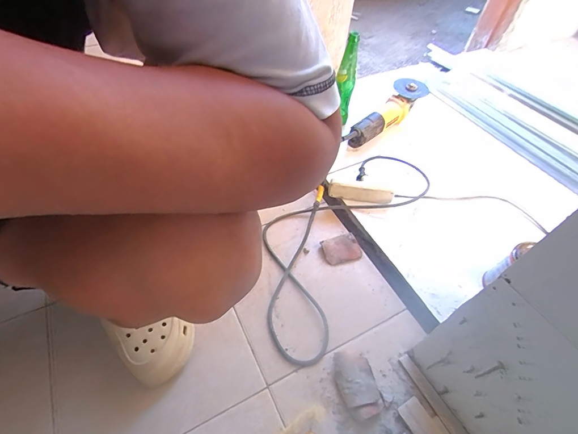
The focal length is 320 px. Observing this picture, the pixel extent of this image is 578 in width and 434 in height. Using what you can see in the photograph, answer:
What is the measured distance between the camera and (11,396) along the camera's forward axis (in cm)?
50.6

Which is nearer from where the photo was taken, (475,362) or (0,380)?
(475,362)

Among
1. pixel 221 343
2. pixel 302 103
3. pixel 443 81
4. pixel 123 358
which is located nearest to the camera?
pixel 302 103

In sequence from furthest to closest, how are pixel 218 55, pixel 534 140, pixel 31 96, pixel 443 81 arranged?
pixel 443 81 → pixel 534 140 → pixel 218 55 → pixel 31 96

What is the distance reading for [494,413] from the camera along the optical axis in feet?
1.35

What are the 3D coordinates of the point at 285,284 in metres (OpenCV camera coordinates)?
(-0.007, 0.133, 0.621)

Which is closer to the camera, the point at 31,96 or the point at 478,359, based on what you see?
the point at 31,96

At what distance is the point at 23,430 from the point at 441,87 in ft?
4.32

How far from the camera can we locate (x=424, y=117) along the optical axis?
3.640 ft

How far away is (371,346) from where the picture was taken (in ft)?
1.82

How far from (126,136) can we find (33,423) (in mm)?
635

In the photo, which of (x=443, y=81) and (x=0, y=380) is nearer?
(x=0, y=380)

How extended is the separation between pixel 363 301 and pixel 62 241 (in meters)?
0.52

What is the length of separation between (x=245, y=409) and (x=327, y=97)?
482mm

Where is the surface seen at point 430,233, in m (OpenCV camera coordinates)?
(0.311, 0.037, 0.696)

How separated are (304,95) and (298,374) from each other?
1.532 feet

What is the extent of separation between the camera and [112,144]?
0.368 feet

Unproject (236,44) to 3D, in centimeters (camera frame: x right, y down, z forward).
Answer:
(-2.8, -9.2, 16.8)

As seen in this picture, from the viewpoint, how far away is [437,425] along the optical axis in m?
0.48

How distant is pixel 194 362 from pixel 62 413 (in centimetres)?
19.4

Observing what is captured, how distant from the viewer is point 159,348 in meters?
0.48

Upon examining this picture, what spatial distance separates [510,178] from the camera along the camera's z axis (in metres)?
0.89

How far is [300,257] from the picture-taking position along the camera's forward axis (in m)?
0.67
